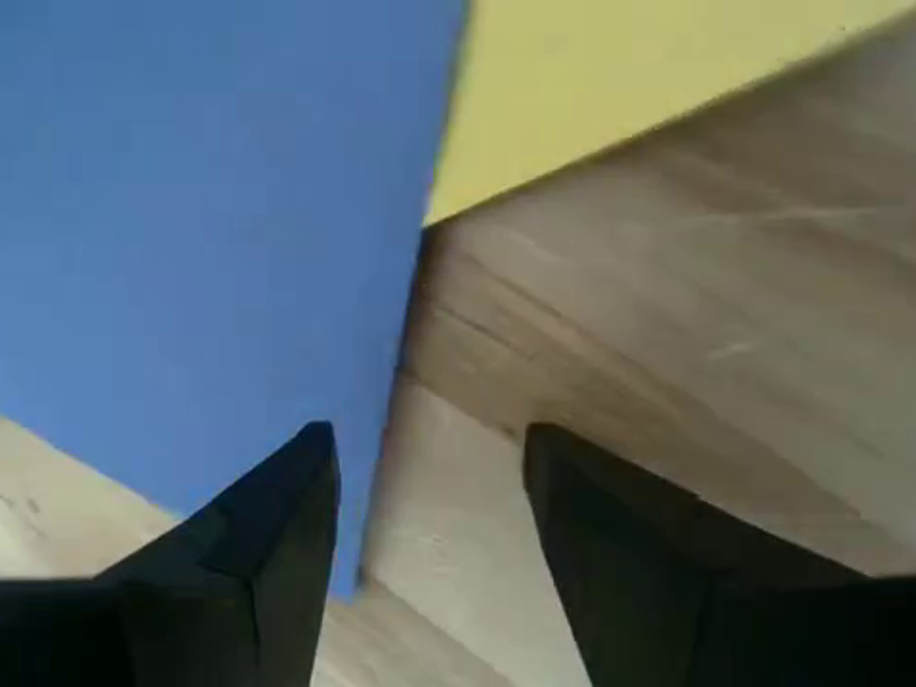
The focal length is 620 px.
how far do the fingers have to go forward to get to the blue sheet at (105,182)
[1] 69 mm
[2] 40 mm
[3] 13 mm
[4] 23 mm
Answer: 2
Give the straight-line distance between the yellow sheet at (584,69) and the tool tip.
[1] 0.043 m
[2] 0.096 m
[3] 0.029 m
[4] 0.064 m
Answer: 4
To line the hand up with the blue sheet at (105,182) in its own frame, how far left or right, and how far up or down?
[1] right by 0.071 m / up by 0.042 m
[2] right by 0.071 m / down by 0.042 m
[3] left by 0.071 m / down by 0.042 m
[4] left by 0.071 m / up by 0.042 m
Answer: 4
